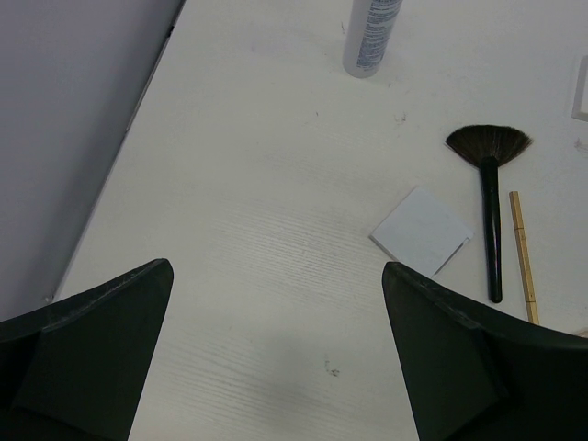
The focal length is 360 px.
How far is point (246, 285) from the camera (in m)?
0.356
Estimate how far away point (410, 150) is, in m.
0.383
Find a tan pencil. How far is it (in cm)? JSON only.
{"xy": [515, 202], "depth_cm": 36.5}
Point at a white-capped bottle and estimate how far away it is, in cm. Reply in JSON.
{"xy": [372, 20], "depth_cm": 32.1}
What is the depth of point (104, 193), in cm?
38.0
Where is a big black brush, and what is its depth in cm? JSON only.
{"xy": [487, 146], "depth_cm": 37.2}
